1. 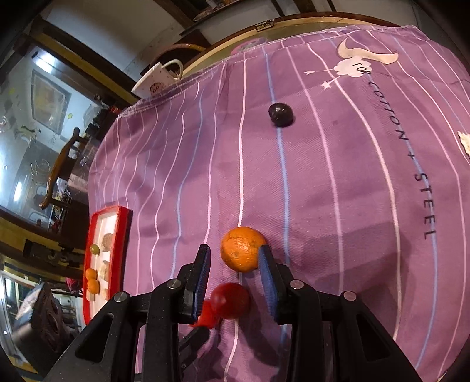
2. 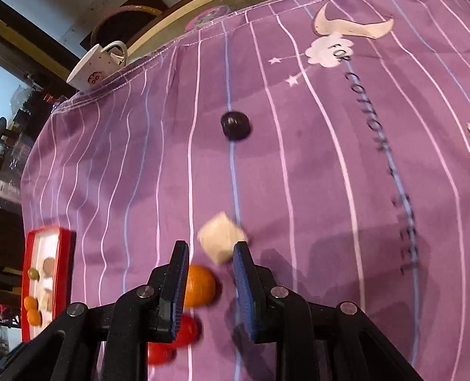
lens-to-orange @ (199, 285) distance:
15.1 cm
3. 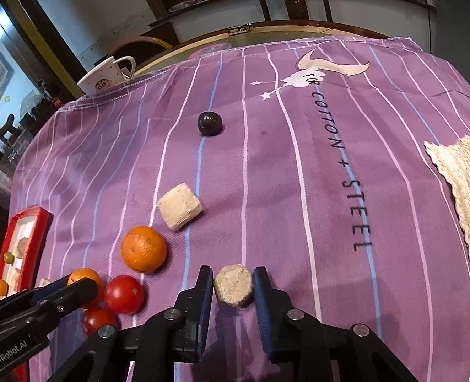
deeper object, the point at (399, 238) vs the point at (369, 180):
the point at (369, 180)
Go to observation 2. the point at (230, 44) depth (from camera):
27.6 cm
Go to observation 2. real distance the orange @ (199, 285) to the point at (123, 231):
12.8 cm
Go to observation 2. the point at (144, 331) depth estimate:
6.0 cm
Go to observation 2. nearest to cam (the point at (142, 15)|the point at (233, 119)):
the point at (233, 119)
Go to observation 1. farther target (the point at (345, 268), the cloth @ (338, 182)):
the cloth @ (338, 182)
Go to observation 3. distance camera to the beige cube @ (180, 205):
15.8 cm
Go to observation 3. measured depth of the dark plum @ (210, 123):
21.8 cm
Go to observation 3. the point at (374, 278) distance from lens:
10.8 cm
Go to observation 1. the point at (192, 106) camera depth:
28.5 cm
